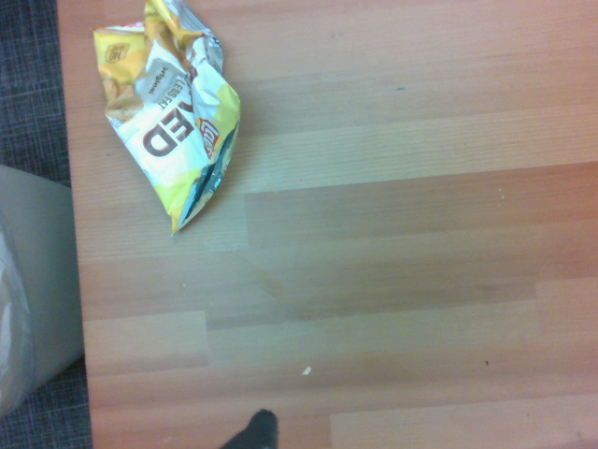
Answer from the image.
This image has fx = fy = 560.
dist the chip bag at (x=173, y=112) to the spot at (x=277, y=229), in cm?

11.5

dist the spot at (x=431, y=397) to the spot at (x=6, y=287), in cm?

41.4

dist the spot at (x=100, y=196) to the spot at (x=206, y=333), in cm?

13.2

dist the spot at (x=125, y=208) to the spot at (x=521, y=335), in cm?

31.2

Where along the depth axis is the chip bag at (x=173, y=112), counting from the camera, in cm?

41.4

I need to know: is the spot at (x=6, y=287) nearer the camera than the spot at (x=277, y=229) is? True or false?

False.

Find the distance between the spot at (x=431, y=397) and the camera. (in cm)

42.3

